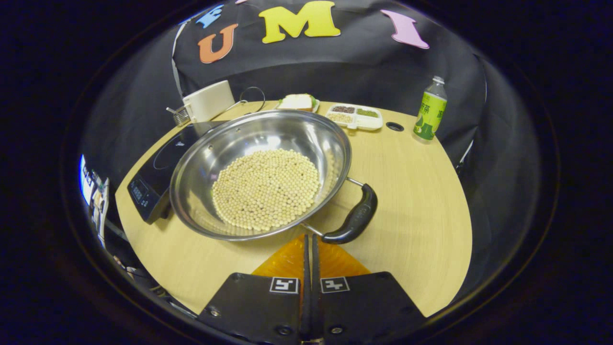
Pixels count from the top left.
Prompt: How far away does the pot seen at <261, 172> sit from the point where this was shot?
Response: Roughly 25.7cm

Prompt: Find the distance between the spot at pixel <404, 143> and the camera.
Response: Roughly 31.2cm

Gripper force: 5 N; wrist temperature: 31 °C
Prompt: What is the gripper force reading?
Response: 5 N

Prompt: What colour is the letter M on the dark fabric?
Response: The letter M is yellow.

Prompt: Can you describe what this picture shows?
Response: A fisheye view from a gripper shows a light wooden table with various items on it, in front of dark fabric with colourful letters.

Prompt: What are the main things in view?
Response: Metal pan of small pale balls, bottle, divided tray, black cooktop, white appliance, colourful letters, gripper

